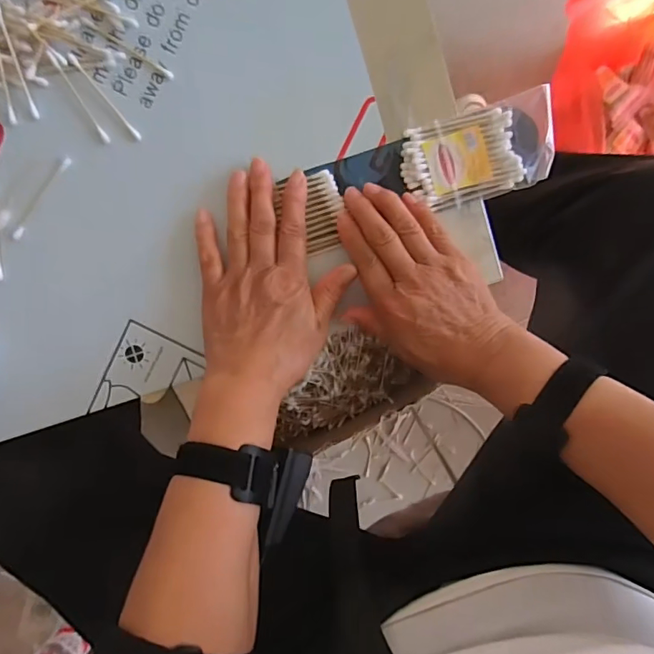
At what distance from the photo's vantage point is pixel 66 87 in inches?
14.89

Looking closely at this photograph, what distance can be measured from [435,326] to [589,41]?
0.617m

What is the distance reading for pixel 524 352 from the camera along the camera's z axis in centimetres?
32.0

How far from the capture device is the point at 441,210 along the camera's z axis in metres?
0.379

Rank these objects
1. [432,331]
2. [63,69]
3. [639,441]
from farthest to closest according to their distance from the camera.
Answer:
[63,69] > [432,331] > [639,441]

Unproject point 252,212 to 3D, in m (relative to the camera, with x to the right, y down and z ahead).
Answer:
(-0.054, -0.082, 0.372)

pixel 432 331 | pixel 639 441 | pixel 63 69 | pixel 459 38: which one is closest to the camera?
pixel 639 441

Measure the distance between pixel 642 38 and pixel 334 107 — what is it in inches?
24.89

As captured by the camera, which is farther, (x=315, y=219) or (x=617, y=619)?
(x=315, y=219)

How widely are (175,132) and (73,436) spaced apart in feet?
0.849

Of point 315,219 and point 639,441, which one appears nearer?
point 639,441

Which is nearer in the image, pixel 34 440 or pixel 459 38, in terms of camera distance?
pixel 34 440

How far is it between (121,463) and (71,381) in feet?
0.286

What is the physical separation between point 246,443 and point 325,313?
0.110m

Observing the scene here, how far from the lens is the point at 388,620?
287 millimetres

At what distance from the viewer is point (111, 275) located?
1.290 ft

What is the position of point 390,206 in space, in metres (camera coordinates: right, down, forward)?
(0.047, -0.085, 0.360)

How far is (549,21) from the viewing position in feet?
2.619

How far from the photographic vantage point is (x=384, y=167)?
38.4cm

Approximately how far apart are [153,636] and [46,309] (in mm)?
254

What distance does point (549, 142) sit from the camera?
0.366m

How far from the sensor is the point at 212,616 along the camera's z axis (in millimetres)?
265

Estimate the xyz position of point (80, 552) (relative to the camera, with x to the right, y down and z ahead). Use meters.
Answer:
(-0.199, 0.185, 0.401)
